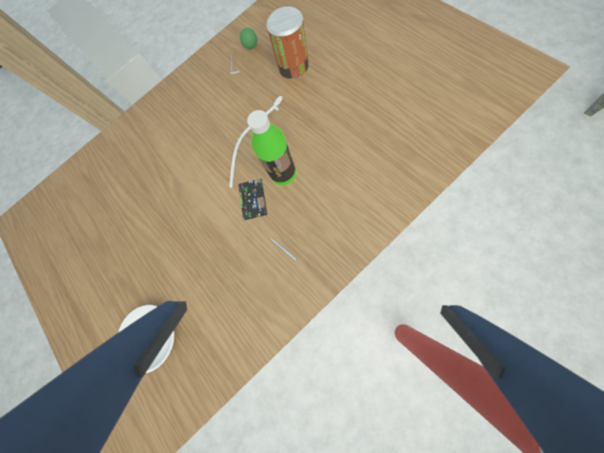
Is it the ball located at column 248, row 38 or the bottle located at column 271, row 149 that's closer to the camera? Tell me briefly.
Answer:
The bottle, it seems.
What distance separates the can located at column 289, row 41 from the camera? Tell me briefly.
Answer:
It's roughly 48.0 centimeters from the lens.
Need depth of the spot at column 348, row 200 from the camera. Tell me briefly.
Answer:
About 47.6 centimeters from the camera.
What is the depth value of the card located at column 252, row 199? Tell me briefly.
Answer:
50.6 centimeters from the camera.
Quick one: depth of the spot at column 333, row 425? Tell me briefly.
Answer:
Its depth is about 109.2 centimeters.
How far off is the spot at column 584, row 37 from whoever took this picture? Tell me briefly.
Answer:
137.9 centimeters from the camera.
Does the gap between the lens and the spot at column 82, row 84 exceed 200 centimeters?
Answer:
No
